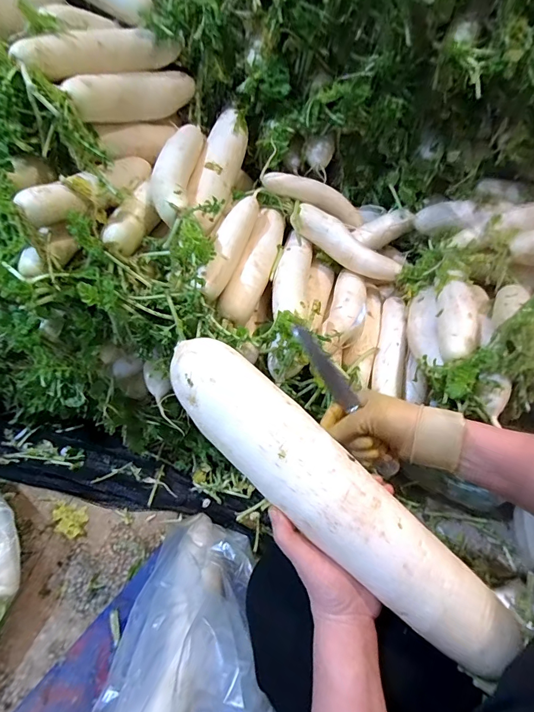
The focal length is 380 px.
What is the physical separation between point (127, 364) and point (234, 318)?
0.878ft

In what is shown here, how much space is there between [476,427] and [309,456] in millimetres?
189

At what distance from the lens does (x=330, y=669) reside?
0.983 feet

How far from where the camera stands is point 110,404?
0.80 metres

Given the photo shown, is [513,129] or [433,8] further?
[513,129]

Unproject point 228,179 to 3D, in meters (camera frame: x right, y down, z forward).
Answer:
(-0.074, -0.340, 0.742)

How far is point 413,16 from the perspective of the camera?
0.65 metres

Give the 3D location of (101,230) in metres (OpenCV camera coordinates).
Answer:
(-0.275, -0.208, 0.639)

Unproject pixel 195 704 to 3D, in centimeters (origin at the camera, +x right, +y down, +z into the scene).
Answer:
(-8.5, 41.3, 45.6)

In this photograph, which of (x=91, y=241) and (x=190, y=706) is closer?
(x=190, y=706)

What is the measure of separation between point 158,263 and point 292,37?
1.646ft

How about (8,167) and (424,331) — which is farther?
(424,331)

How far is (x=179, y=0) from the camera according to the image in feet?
2.23

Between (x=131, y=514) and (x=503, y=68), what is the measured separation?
1.14 metres

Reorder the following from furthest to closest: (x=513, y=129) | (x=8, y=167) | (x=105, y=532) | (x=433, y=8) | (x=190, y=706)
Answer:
(x=105, y=532) > (x=513, y=129) > (x=433, y=8) > (x=8, y=167) > (x=190, y=706)

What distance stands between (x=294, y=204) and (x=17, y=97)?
492mm

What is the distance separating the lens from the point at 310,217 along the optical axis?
783 mm

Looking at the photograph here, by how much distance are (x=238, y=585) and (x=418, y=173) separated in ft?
2.86

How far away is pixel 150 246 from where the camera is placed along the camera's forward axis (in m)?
0.66

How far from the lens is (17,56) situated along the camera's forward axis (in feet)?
1.78

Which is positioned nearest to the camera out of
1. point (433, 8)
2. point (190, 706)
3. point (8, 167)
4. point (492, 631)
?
point (492, 631)

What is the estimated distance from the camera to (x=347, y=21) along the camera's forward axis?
0.70 meters

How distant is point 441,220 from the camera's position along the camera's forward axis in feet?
2.67
